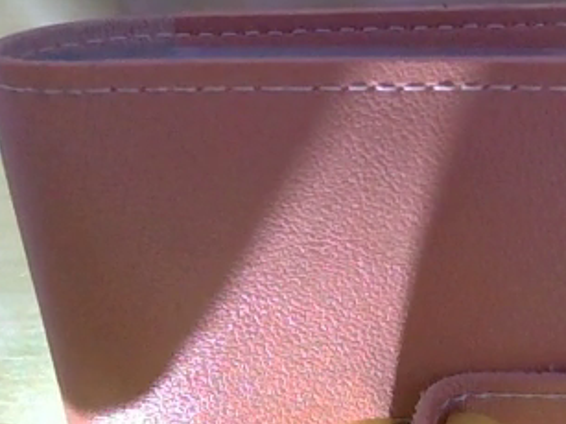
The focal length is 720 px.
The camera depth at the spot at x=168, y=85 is 7.9 centimetres.
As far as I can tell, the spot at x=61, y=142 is 8.4 centimetres from the camera.
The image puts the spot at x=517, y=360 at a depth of 8.6 centimetres.
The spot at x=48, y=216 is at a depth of 8.9 centimetres.
